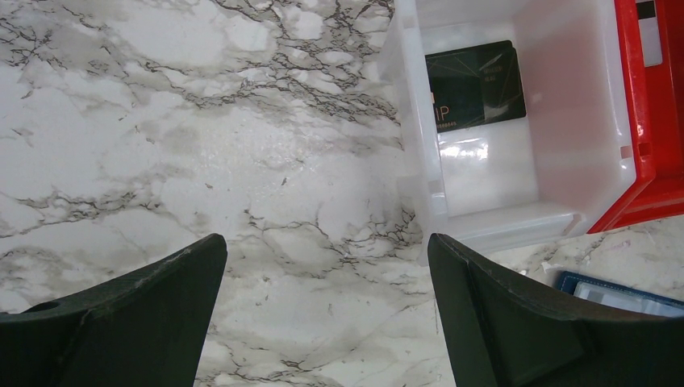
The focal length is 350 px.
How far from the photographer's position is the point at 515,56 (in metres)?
0.263

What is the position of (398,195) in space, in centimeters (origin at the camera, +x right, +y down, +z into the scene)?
(4.0, -0.2, 26.7)

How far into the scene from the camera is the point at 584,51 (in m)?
0.206

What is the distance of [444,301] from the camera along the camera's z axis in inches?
5.04

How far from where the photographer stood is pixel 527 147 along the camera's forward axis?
269mm

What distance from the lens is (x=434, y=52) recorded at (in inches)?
10.29

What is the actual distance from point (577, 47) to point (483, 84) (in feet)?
0.210

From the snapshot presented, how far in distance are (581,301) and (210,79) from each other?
0.852 ft

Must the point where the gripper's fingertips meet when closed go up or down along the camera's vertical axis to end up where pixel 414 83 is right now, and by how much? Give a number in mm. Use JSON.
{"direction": "up", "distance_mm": 80}

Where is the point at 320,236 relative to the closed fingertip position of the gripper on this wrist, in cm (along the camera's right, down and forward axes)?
(-1.2, 1.1, 11.7)

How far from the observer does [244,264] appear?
264 mm

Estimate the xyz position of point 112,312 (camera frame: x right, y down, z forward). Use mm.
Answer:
(-50, 25, 74)

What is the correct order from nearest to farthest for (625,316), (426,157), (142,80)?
(625,316) < (426,157) < (142,80)

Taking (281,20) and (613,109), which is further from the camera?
(281,20)

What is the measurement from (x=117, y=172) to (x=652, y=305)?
430 mm

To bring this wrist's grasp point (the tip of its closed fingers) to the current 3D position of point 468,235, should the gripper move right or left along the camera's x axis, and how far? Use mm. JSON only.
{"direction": "right", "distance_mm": 87}

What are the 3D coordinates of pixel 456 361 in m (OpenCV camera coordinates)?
(0.037, 0.055, 0.116)

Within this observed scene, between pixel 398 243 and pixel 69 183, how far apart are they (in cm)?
24.8

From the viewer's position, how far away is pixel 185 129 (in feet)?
0.842

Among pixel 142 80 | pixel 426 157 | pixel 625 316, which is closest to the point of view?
pixel 625 316

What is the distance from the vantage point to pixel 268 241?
0.264 m

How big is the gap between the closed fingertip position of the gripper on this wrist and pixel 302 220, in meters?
0.118

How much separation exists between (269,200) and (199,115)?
0.080m

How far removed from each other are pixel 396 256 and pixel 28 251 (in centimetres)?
27.3

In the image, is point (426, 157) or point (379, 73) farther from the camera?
point (379, 73)

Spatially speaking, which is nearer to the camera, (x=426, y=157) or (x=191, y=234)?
(x=426, y=157)

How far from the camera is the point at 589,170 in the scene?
21.7 centimetres
